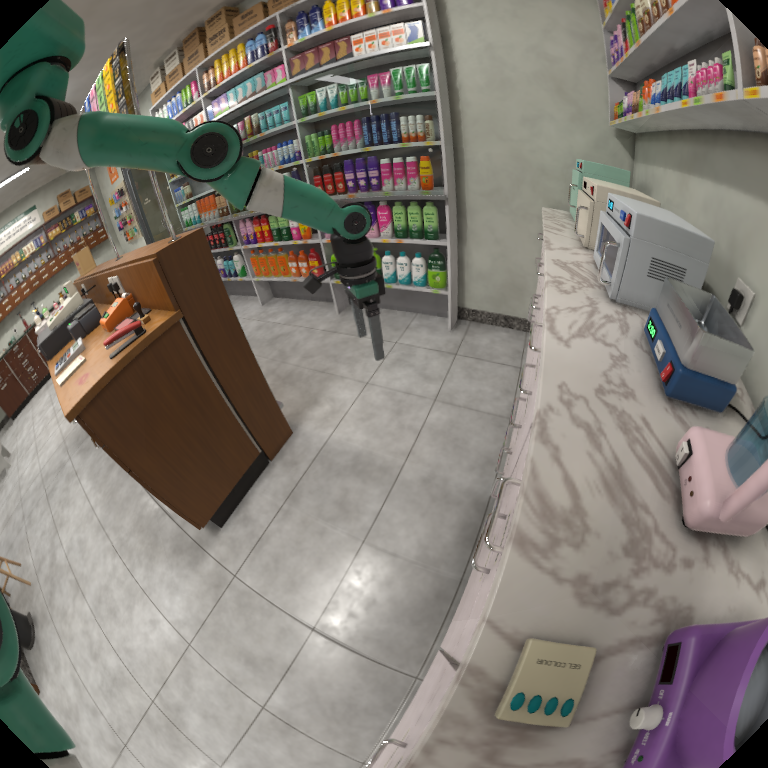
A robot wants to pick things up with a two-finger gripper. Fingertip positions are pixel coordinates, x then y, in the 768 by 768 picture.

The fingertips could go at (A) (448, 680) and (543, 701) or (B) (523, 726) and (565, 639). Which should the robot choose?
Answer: B

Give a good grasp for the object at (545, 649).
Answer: [[500, 675], [589, 687]]

